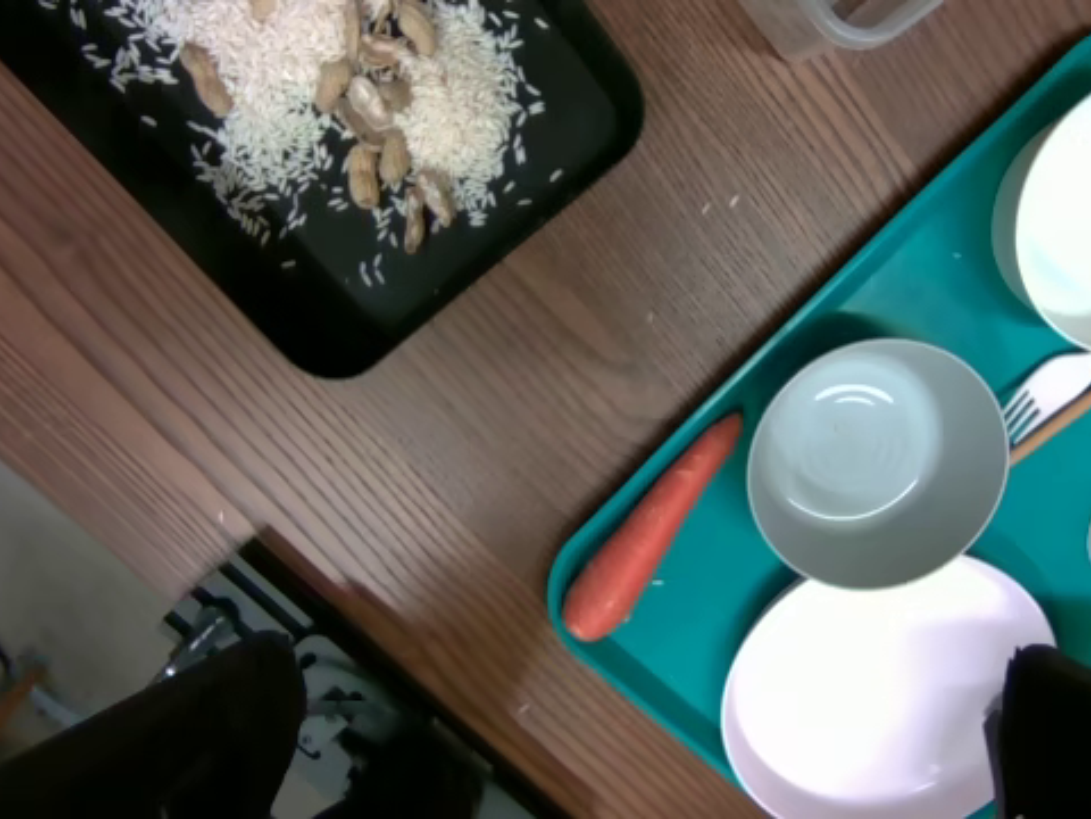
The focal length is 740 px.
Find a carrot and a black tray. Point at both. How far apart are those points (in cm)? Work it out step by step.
Carrot: pixel (610, 583), depth ≈ 36.0 cm
Black tray: pixel (337, 321), depth ≈ 34.5 cm
Difference across the image ≈ 17.9 cm
Depth difference = 36.0 − 34.5 = 1.5 cm
Total distance = √(difference across the image² + depth difference²) = √(17.9² + 1.5²) = 18.0 cm
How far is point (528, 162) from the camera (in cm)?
33.2
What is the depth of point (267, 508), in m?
0.368
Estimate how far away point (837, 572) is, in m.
0.356
